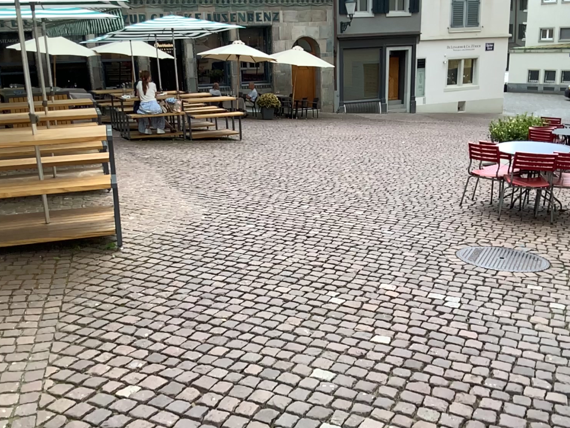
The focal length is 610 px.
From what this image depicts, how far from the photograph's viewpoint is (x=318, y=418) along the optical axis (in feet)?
8.40

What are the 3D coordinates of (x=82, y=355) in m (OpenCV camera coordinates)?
(-1.03, 0.72, 3.11)

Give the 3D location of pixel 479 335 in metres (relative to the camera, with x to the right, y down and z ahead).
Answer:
(1.11, 0.69, 3.46)

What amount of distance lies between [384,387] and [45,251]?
3097mm

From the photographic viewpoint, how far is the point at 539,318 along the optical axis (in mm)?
3753

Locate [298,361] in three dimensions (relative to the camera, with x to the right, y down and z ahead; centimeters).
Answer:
(7, 74, 307)

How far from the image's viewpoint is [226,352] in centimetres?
315

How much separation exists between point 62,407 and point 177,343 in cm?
73

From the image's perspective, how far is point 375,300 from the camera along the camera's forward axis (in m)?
3.93

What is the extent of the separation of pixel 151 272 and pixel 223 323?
104 cm

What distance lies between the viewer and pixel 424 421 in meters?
2.56

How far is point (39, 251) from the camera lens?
4803mm

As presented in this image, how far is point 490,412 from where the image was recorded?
104 inches

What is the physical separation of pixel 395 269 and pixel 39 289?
8.25 ft

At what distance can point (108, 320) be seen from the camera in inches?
139

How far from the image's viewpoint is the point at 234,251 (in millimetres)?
4758
